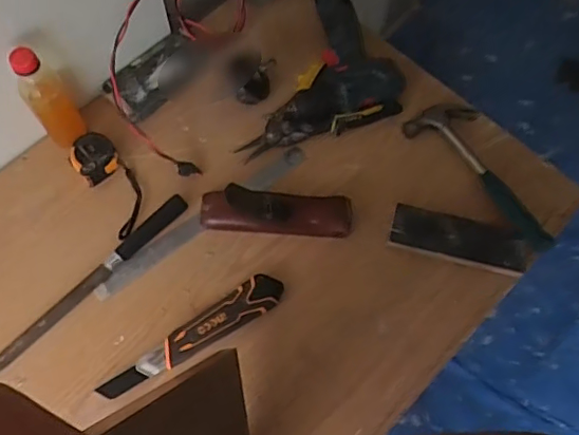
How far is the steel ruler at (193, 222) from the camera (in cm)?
78.8
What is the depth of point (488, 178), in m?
0.79
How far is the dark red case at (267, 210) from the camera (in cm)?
76.3
